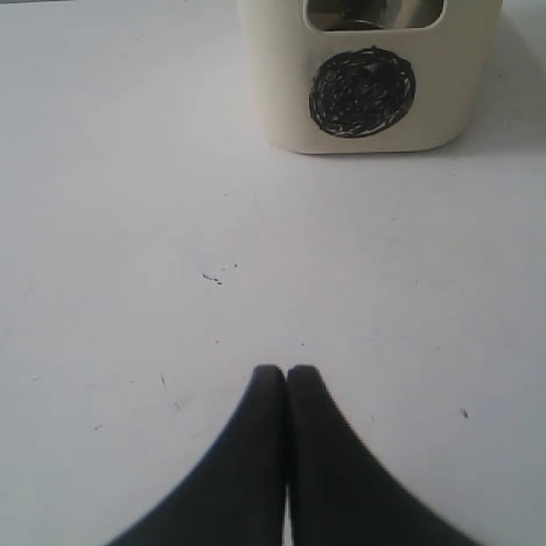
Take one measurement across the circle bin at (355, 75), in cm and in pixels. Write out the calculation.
Actual size ≈ 14.2 cm
Opposite edges: (252, 76), (480, 76)
Size in pixels = 480 − 252 = 228 px
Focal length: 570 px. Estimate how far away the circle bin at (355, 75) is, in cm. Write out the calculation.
Depth = focal length × actual size ÷ size in pixels = 570 × 14.2 ÷ 228 = 35.5 cm
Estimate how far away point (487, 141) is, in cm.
41.1
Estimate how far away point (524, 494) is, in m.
0.224
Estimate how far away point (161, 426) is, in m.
0.252
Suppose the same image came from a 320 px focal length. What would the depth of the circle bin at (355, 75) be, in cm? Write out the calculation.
Depth = focal length × actual size ÷ size in pixels = 320 × 14.2 ÷ 228 = 19.9 cm
